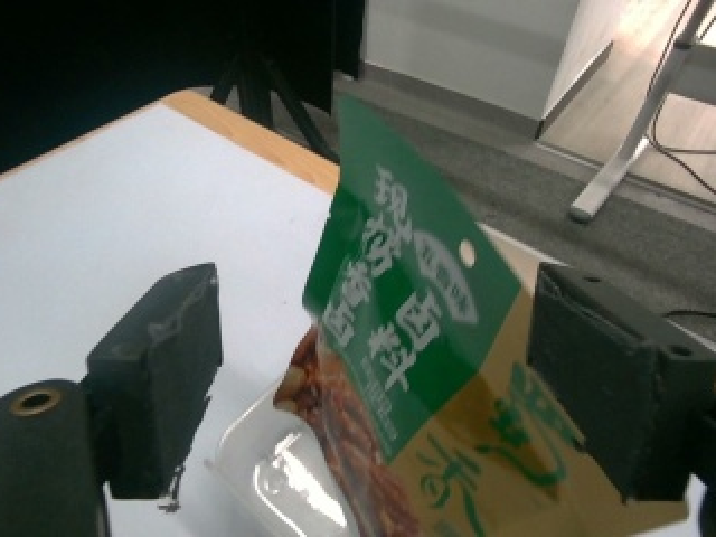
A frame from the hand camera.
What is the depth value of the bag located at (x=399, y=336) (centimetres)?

It's roughly 19.8cm from the lens.

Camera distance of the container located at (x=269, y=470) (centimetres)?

Roughly 31.7cm.

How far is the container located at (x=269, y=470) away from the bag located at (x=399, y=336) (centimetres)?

That's roughly 17.6cm.

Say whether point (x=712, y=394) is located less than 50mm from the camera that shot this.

Nope

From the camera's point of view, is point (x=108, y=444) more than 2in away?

Yep

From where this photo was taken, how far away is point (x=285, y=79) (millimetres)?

It's about 1468mm away.

